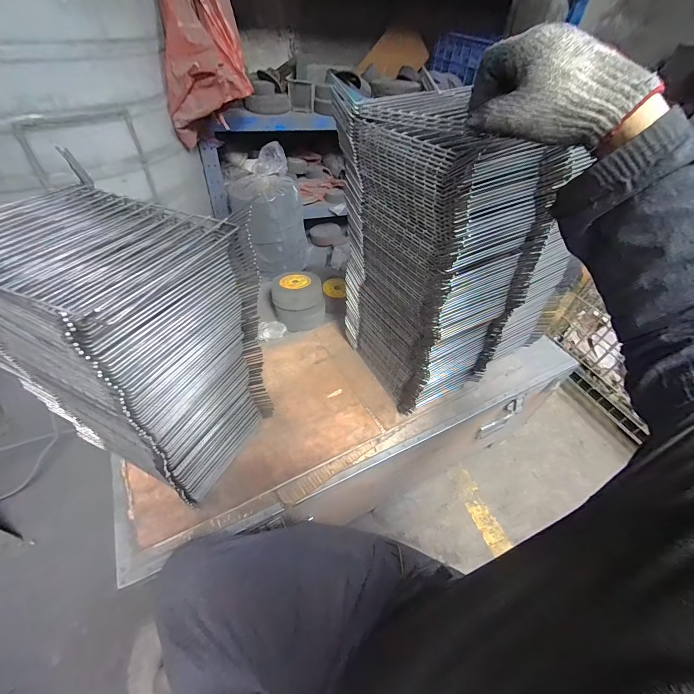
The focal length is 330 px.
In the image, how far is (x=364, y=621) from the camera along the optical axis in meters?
0.446

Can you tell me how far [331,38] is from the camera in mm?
2006

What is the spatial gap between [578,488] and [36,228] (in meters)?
1.561

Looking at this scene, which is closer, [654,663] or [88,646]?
[654,663]

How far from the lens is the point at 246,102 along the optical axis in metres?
1.533

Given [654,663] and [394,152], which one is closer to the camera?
[654,663]

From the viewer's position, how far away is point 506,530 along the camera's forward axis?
3.499 feet

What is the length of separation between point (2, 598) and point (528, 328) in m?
1.520

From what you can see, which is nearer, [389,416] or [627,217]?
[627,217]

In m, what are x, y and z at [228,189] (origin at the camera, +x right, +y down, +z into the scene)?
(-0.575, -0.764, 1.601)

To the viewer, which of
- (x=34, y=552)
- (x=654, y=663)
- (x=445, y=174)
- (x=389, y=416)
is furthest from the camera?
(x=34, y=552)

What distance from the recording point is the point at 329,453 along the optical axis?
0.687m

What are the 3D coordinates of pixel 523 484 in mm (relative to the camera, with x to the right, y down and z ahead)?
(624, 486, 1164)

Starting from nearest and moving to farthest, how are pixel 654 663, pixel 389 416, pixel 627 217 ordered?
pixel 654 663 → pixel 627 217 → pixel 389 416

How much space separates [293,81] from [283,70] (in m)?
0.237

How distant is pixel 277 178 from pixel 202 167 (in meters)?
0.357

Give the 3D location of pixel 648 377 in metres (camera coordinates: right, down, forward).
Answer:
(0.288, 0.029, 0.314)

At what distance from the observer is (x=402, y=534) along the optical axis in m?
1.028

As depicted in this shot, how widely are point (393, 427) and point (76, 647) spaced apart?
0.966 metres

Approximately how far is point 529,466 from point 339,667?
1048mm

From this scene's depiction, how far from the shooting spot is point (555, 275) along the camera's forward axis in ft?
2.449

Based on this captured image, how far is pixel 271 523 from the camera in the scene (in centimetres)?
64.3

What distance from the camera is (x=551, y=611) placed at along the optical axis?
0.854 ft
